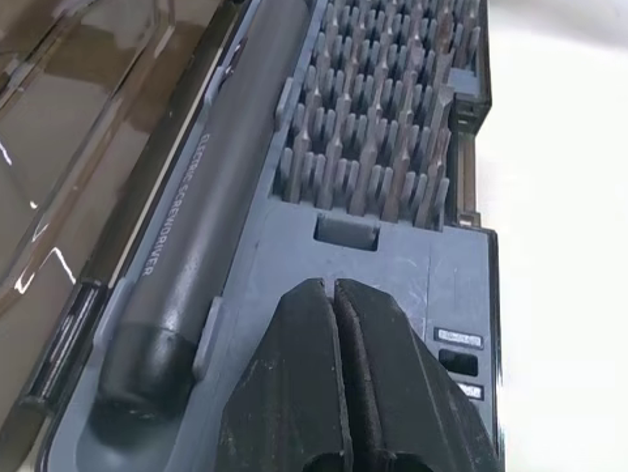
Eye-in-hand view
Operator: Estimate depth: the point at (12, 289).
Robot: 11.6 cm.
Operator: What distance separates the point at (556, 271) from the point at (334, 194)?
Robot: 7.1 cm.
Operator: Tell me the distance between the camera and the point at (334, 194).
Robot: 12.4 cm.
Operator: Which sits further from the lens, the point at (481, 52) or the point at (576, 392)?
Robot: The point at (481, 52).
Operator: For this image, is the camera closer to the point at (212, 192) or not, when compared with the point at (556, 271)? True or false?
Robot: True.
Operator: distance camera the point at (43, 76)
Robot: 16.3 cm.
